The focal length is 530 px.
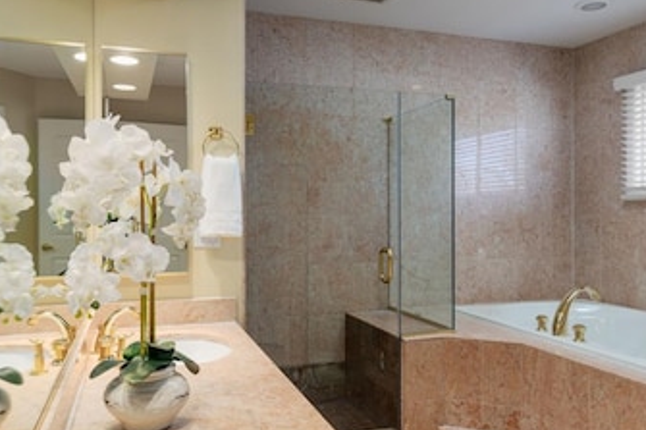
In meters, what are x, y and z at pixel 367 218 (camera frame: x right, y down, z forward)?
(0.28, 0.02, 3.34)

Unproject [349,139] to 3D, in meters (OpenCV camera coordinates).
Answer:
(0.17, -0.47, 3.32)

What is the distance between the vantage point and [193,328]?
2.07 m

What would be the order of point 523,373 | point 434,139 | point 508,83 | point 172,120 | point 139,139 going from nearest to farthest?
1. point 139,139
2. point 172,120
3. point 523,373
4. point 434,139
5. point 508,83

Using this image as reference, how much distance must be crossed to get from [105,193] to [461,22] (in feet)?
10.1

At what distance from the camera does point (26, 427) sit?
2.65 feet

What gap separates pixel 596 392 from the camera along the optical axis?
88.5 inches

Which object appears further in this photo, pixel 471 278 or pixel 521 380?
pixel 471 278

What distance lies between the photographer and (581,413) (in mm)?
2313

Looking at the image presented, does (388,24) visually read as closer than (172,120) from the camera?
No

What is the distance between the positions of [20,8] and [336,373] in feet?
8.63

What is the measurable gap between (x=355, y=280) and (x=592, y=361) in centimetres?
142

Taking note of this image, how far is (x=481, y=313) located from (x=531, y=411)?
949 mm

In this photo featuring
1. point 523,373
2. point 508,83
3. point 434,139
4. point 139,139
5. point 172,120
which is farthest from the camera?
point 508,83

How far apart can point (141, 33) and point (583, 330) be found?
2.97 m

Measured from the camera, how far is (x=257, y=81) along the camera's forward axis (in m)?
3.23

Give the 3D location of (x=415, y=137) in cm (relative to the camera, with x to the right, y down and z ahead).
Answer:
(58, -48, 327)

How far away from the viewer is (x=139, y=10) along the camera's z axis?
2.15 meters

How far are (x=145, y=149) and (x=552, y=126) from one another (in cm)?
364

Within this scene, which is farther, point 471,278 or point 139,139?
point 471,278

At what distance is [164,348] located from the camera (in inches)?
44.3

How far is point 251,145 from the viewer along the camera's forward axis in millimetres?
3157

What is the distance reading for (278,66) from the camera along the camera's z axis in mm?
3339
